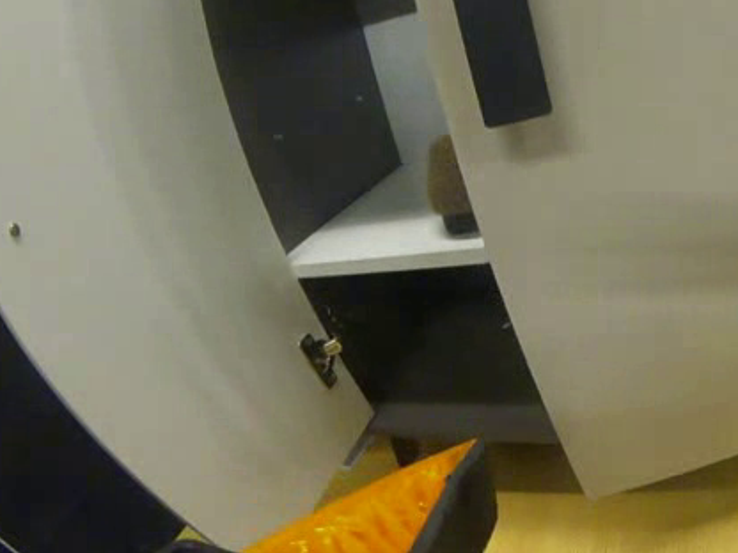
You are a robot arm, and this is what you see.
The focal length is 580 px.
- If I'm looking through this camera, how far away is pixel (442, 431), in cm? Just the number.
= 50.7
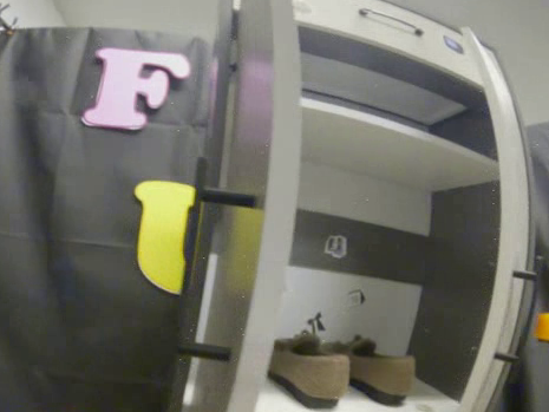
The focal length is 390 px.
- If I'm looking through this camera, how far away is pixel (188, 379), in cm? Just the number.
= 44.7
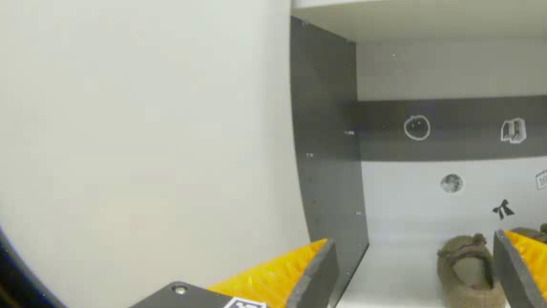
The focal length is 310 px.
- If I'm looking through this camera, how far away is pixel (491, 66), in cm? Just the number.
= 38.5
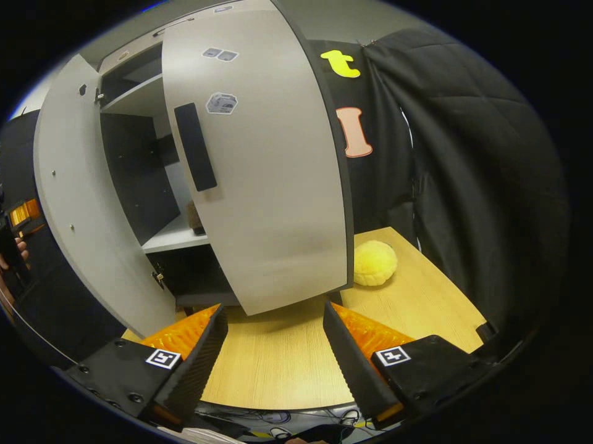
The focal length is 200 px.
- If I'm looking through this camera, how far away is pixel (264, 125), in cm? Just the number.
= 26.0
